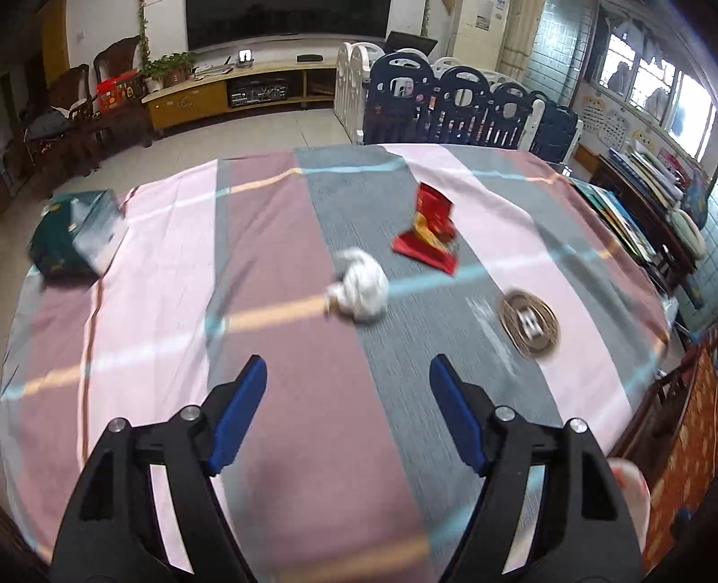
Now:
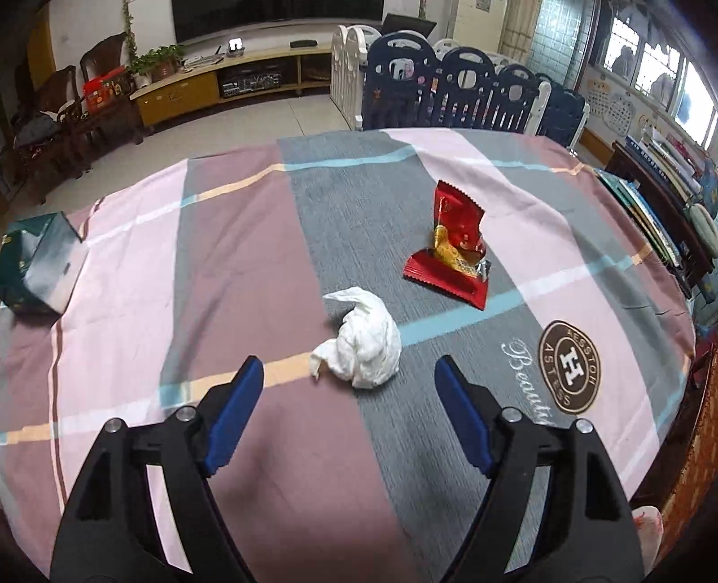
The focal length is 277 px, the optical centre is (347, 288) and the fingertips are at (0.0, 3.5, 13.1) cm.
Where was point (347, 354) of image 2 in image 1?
[351, 289]
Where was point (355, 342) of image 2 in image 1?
[356, 281]
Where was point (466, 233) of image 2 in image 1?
[440, 221]
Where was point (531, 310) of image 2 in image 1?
[494, 280]
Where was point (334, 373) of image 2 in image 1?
[341, 307]
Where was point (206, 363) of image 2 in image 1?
[243, 304]
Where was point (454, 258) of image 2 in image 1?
[430, 238]
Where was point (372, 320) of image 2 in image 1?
[368, 268]
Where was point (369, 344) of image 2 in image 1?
[366, 282]
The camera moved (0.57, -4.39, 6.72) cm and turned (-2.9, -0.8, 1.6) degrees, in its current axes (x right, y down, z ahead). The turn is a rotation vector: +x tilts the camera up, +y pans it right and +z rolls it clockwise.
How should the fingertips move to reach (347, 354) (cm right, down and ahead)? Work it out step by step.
In image 1: (351, 289)
Lens distortion: small
With the camera's turn undone = (351, 289) rotated by (2.9, 0.8, -1.6) degrees = (355, 275)
Parallax in y = 275 − 354 = -79 px
Pixels from centre = 275 − 288 = -13 px
Depth = (focal length × move down − pixels from centre × move ahead) / parallax = (277 × (-4.39) − (-13) × 6.72) / (-79) = (-1216.03 − (-87.36)) / (-79) = -1128.67 / (-79) = 14.3 cm
Right of the camera = (x − centre x) × depth / focal length = (347 − 347) × 14.3 / 277 = 0.0 cm
Down from the camera = (y − centre y) × depth / focal length = (354 − 288) × 14.3 / 277 = 3.4 cm
Offset = (right, down, depth) − fingertips = (0.0, 3.4, 14.3) − (0.0, 3.5, 13.1) = (0.0, -0.1, 1.2) cm
Between the fingers? maybe
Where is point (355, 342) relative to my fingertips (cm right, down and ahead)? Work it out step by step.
In image 1: (356, 281)
Lens distortion: small
With the camera's turn undone = (356, 281) rotated by (2.9, 0.8, -1.6) degrees = (360, 267)
Parallax in y = 267 − 342 = -75 px
Pixels from centre = 267 − 288 = -21 px
Depth = (focal length × move down − pixels from centre × move ahead) / parallax = (277 × (-4.39) − (-21) × 6.72) / (-75) = (-1216.03 − (-141.12)) / (-75) = -1074.91 / (-75) = 14.3 cm
Right of the camera = (x − centre x) × depth / focal length = (355 − 347) × 14.3 / 277 = 0.4 cm
Down from the camera = (y − centre y) × depth / focal length = (342 − 288) × 14.3 / 277 = 2.8 cm
Offset = (right, down, depth) − fingertips = (0.4, 2.8, 14.3) − (0.0, 3.5, 13.1) = (0.4, -0.7, 1.2) cm
Between the fingers? maybe
